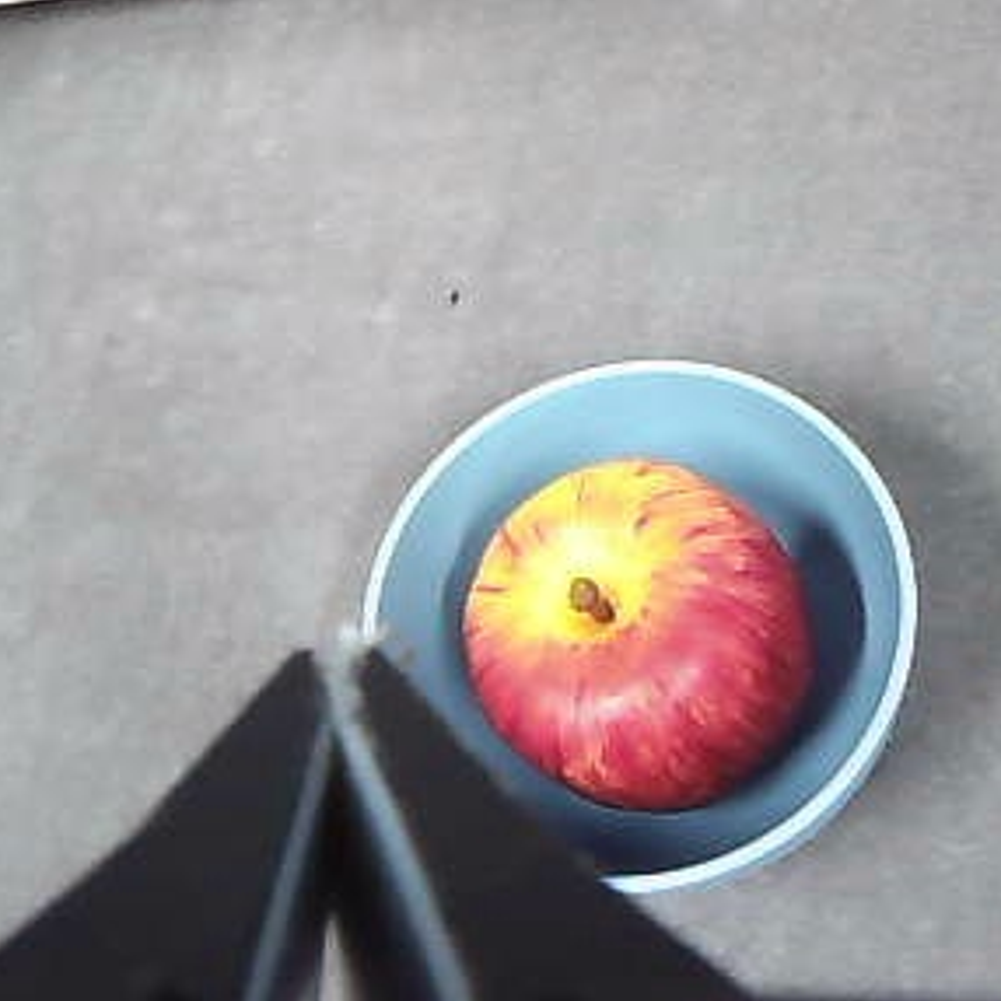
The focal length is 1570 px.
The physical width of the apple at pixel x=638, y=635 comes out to 7.3 cm.
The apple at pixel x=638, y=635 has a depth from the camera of 32.6 cm.
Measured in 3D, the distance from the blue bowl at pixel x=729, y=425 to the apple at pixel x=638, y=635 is 6.7 cm.
